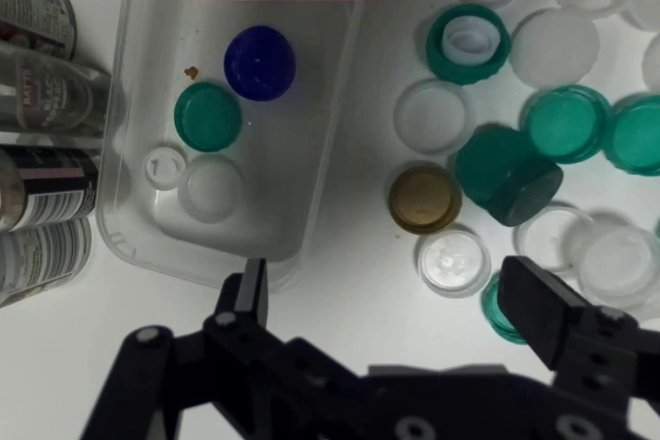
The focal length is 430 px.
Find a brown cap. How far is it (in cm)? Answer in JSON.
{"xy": [425, 199], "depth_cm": 24.3}
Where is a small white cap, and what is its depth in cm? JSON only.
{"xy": [164, 167], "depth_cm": 26.4}
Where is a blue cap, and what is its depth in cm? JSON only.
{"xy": [259, 62], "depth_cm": 24.4}
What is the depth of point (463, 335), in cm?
25.4
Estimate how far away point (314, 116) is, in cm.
25.1
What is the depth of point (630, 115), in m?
0.217
